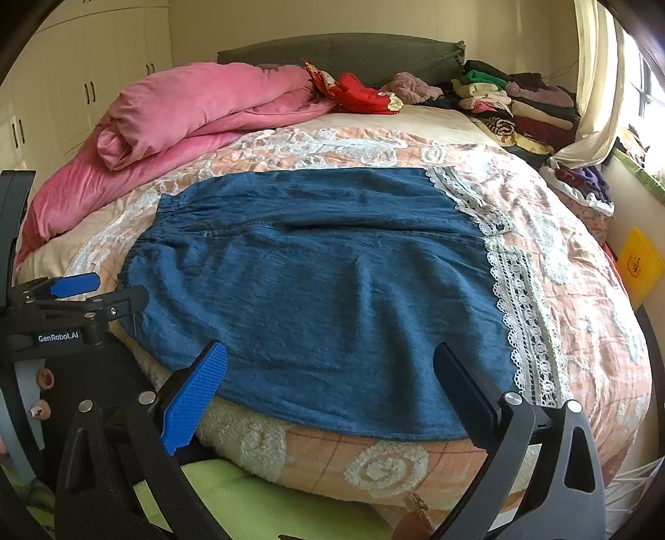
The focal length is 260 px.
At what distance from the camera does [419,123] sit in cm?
84.7

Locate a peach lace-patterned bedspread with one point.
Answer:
(582, 299)

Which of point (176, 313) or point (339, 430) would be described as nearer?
point (339, 430)

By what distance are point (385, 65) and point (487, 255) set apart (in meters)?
1.981

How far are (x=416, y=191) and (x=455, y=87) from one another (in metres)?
1.797

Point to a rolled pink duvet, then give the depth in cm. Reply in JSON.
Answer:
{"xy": [187, 121], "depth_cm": 47.3}

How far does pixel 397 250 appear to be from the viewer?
0.843ft

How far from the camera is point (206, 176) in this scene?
43.3 centimetres

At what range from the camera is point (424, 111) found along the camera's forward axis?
113.0cm

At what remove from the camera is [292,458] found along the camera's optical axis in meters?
0.166

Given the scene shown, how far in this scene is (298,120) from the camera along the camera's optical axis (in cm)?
84.1

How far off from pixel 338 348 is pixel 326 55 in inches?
88.15

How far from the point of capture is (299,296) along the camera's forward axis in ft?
0.755

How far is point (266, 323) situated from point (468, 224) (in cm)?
26.0

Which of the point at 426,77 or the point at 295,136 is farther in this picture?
the point at 426,77

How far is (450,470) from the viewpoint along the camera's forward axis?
139 mm

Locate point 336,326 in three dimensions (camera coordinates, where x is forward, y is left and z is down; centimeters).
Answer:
(20.7, -0.5, 4.4)

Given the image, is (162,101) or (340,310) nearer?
(340,310)

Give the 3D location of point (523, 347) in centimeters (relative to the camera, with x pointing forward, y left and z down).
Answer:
(16.9, -16.9, 6.5)
